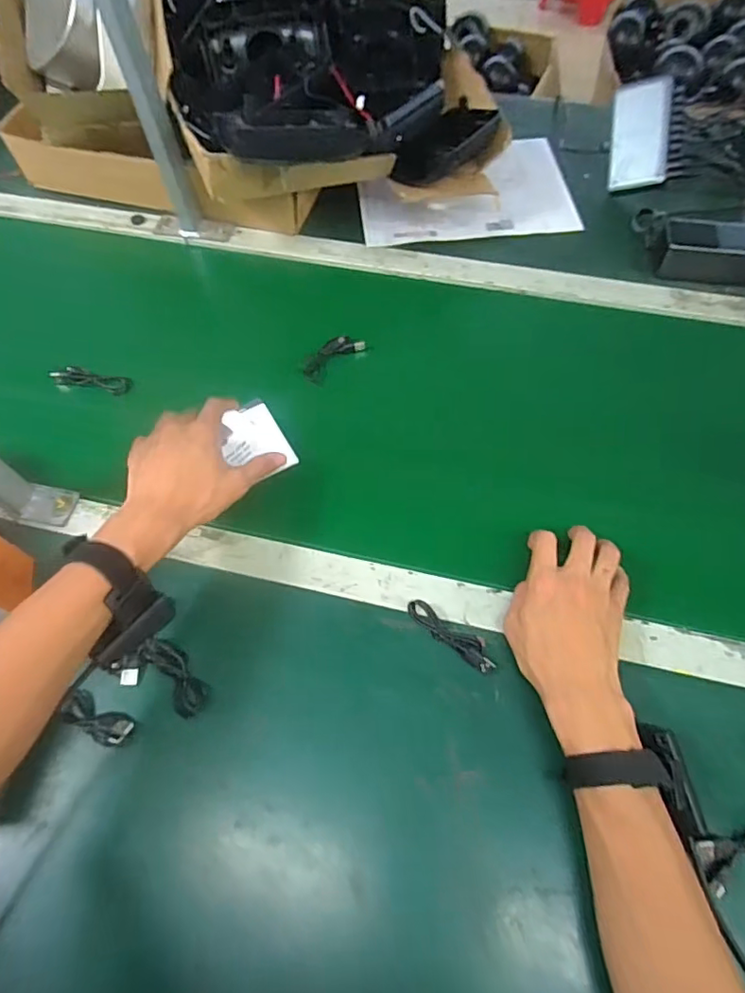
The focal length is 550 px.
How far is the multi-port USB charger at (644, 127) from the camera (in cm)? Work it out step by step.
Edge pixels: (644, 80), (637, 188)
Physical span ≈ 14.7 cm
Apparent span = √((644 − 637)² + (188 − 80)²) = 108 px
Distance = focal length × physical span / apparent span = 550 × 14.7 / 108 = 74.9 cm
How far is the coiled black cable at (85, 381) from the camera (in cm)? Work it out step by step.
Edge pixels: (48, 375), (132, 385)
Physical span ≈ 9.9 cm
Apparent span = √((132 − 48)² + (385 − 375)²) = 85 px
Distance = focal length × physical span / apparent span = 550 × 9.9 / 85 = 64.1 cm
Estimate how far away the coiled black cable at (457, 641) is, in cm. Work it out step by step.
Edge pixels: (409, 602), (496, 668)
Physical span ≈ 9.6 cm
Apparent span = √((496 − 409)² + (668 − 602)²) = 109 px
Distance = focal length × physical span / apparent span = 550 × 9.6 / 109 = 48.4 cm
